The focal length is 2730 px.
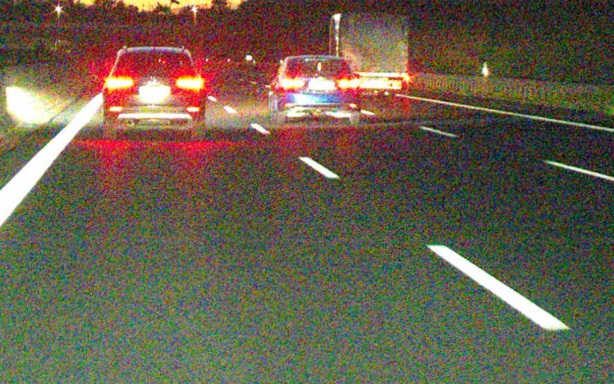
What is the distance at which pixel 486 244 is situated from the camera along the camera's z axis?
71.3 feet

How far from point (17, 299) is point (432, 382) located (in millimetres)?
4412

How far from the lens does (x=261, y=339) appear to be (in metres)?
14.5

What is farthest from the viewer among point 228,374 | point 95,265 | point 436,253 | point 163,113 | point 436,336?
point 163,113

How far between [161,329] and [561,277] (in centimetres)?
456

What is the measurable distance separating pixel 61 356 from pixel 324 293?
4.23m

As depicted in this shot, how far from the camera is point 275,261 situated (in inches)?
774

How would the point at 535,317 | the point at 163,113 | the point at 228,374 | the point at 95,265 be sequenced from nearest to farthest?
the point at 228,374, the point at 535,317, the point at 95,265, the point at 163,113

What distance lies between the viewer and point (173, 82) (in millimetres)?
44072

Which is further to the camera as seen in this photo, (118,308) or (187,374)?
(118,308)

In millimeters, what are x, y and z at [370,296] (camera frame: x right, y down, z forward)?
(394, 650, 17108)

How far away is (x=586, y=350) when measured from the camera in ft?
46.6

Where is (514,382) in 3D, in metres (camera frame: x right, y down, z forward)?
(0.97, 0.88, 12.84)

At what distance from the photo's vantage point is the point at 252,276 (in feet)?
60.4

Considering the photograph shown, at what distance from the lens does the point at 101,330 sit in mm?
14958

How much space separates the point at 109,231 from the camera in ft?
74.1

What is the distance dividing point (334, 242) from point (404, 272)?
2723 millimetres

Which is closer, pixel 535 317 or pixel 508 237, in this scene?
pixel 535 317

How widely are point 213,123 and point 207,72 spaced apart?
844 mm

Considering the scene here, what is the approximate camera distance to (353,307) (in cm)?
1645

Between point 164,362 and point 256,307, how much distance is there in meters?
2.80

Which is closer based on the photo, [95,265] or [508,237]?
[95,265]

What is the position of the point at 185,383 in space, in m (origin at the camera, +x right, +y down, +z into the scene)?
(-0.56, 0.89, 12.77)
